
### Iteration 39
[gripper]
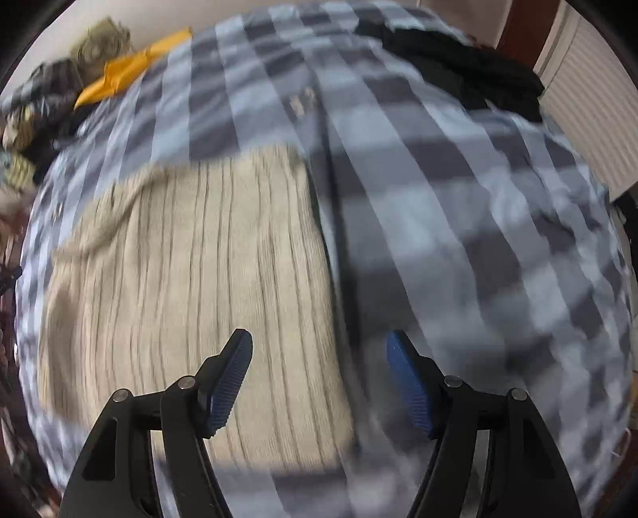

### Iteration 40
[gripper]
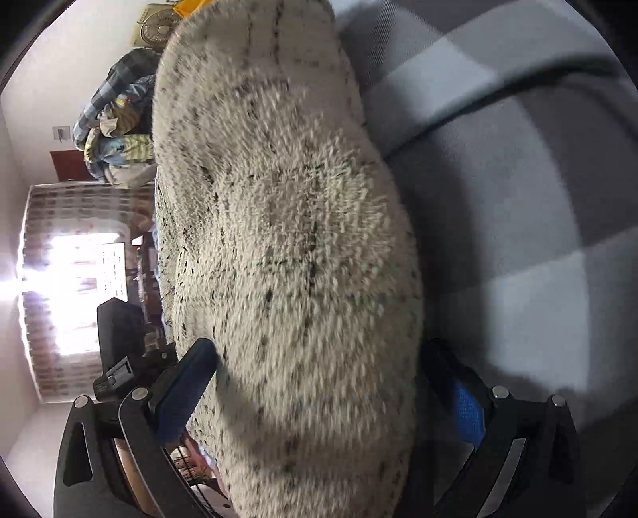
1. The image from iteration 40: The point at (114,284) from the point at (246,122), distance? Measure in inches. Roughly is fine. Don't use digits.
One hundred eight inches
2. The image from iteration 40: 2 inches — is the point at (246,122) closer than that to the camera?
No
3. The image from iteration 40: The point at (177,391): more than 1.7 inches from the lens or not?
Yes
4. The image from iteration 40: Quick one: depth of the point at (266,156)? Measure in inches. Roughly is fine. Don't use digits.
Three inches
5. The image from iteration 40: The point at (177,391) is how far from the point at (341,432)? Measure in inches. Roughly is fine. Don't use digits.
Two inches
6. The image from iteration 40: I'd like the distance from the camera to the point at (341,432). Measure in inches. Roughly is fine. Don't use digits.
Three inches
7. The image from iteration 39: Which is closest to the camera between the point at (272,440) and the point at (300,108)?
The point at (272,440)
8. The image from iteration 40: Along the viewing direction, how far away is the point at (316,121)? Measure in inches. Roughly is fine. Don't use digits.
Three inches
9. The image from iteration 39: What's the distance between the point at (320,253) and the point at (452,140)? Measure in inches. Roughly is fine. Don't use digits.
Eight inches
